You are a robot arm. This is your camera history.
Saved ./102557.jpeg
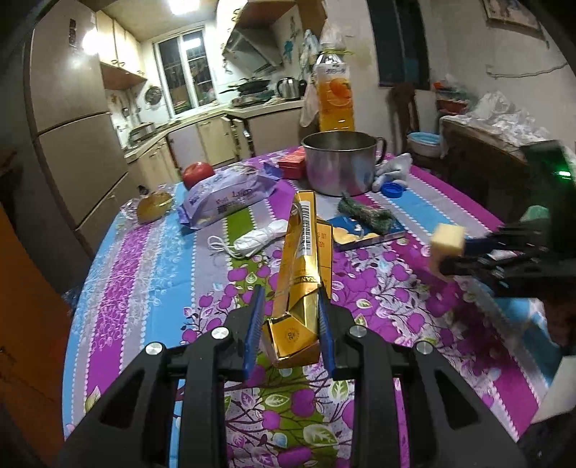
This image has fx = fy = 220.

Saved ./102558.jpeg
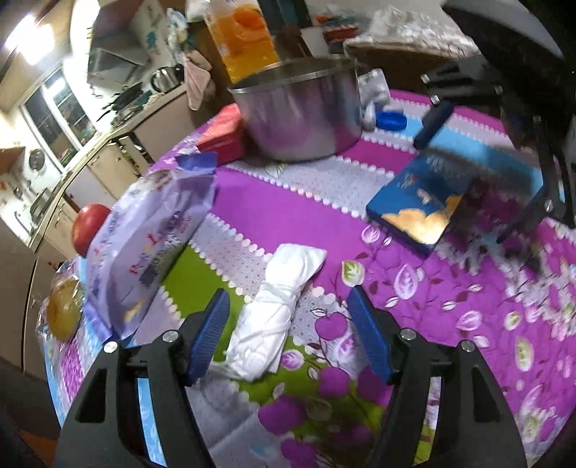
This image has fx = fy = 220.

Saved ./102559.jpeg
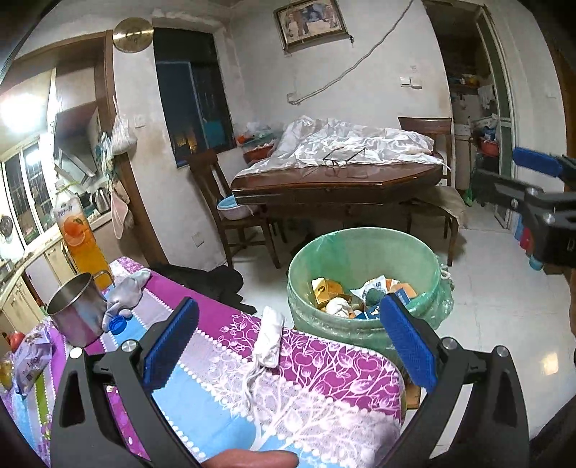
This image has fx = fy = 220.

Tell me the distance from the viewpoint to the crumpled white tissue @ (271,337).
roughly 23.0 centimeters
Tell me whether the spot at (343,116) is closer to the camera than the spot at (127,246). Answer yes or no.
no
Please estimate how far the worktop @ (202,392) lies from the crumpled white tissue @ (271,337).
roughly 10.6 centimeters
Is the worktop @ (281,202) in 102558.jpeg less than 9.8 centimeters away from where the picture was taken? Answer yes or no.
no
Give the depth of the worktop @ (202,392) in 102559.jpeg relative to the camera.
roughly 18.4 centimeters
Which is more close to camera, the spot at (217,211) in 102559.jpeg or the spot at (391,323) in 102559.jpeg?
the spot at (391,323) in 102559.jpeg
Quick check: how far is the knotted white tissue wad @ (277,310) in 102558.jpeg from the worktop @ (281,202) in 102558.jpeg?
roughly 10.3 centimeters
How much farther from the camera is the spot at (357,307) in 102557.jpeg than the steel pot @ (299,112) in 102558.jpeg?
4.2 centimeters
